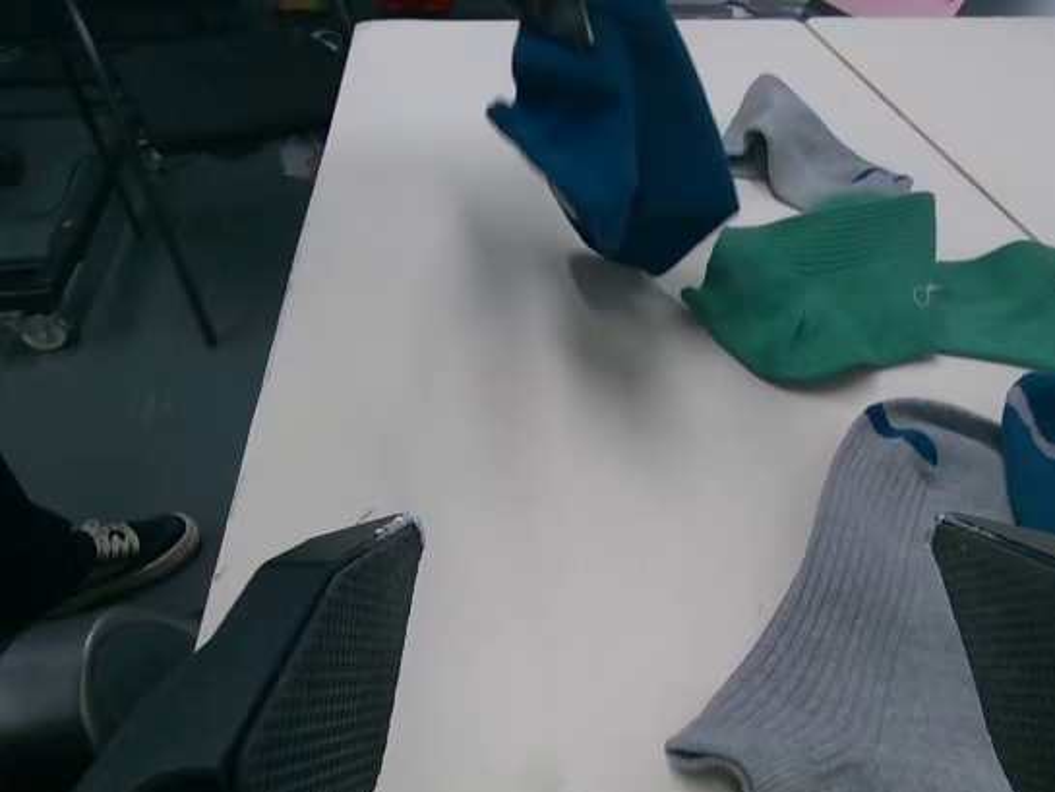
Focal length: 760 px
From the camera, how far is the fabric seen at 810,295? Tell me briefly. Roughly 32.9 centimeters from the viewpoint.
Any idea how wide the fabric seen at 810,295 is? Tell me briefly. I'd estimate 10.8 centimeters.
